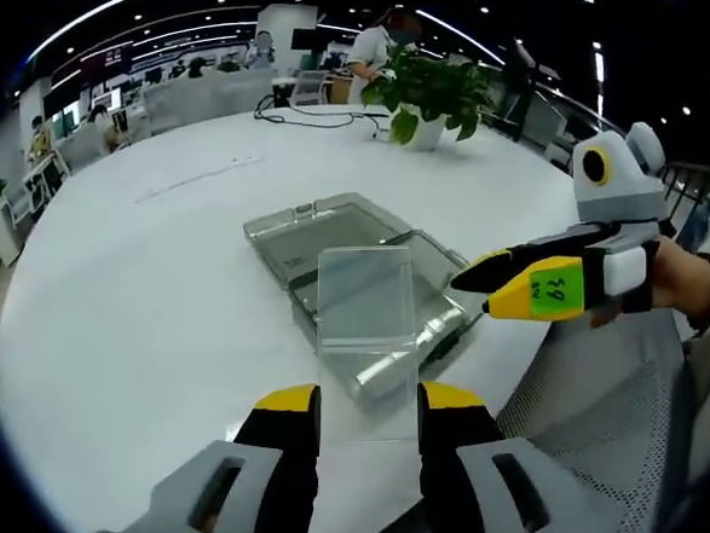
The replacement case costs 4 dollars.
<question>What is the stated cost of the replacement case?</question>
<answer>The replacement case costs 4 dollars.</answer>
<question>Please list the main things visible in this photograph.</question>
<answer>Clear plastic cases, white table, potted plant, grippers, cable, people, chairs</answer>
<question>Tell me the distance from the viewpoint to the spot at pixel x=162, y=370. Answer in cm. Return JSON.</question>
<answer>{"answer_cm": 16.5}</answer>
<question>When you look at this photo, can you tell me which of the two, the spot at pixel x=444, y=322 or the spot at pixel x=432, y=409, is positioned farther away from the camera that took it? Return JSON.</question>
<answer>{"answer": "spot at pixel x=444, y=322"}</answer>
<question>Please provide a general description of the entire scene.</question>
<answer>A gripper with yellow-tipped jaws holds a clear plastic case above a white table, on which an open transparent case rests. A second gripper, held by a hand, reaches in from the right. A potted plant and a dark cable are farther back on the table, with people and office furniture in the background.</answer>
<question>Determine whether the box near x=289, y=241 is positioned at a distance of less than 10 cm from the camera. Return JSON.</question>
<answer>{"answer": false}</answer>
